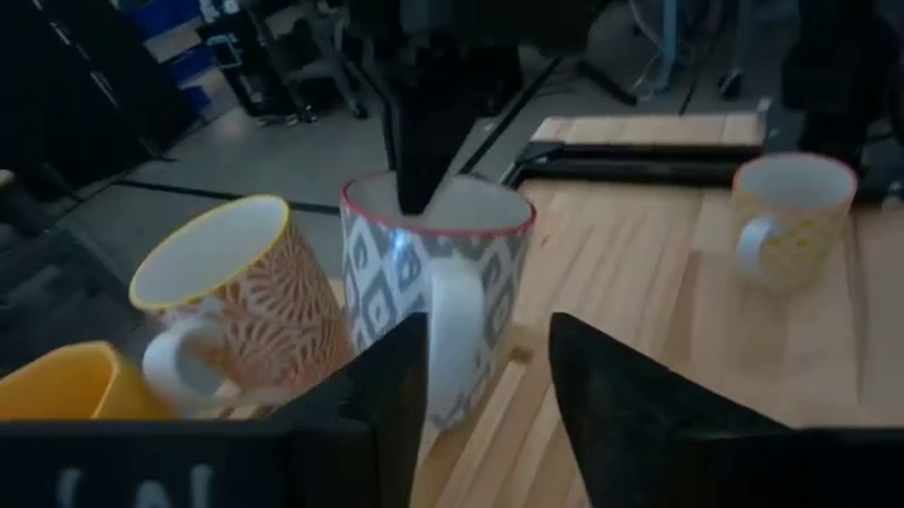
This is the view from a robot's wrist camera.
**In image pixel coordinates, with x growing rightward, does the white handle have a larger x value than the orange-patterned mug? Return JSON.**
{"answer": "yes"}

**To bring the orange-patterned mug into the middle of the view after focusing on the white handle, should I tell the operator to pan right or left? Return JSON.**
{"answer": "left"}

